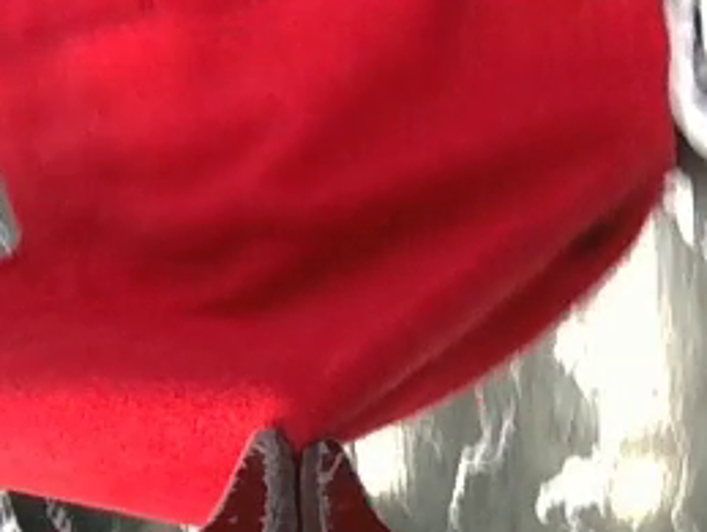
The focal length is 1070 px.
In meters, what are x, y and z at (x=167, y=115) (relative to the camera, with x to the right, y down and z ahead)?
(-0.055, -0.044, 0.318)

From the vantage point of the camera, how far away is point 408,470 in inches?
12.99

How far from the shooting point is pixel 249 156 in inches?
11.87

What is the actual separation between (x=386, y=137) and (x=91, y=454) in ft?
0.396

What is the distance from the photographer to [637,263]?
27.1 cm

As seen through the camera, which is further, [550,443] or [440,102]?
[550,443]

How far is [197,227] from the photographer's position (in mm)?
316

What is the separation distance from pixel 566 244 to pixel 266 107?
0.312ft

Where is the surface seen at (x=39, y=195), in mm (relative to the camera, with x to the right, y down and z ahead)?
(-108, -24, 366)

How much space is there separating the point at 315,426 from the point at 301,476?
3.0cm

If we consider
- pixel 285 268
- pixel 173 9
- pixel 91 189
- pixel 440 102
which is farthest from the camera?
pixel 91 189

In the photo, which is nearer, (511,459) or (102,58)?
(511,459)

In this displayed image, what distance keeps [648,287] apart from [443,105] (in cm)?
6.9

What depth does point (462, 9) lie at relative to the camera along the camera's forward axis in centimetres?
25.9

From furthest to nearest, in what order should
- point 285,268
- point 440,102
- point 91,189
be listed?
1. point 91,189
2. point 285,268
3. point 440,102

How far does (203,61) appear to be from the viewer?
1.000ft

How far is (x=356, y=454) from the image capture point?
338 mm

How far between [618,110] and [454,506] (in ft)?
0.445

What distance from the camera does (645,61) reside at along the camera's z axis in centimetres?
24.7

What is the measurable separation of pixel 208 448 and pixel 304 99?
5.41 inches

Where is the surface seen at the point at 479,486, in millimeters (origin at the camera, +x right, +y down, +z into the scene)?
(37, 66, 317)

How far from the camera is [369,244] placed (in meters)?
0.276
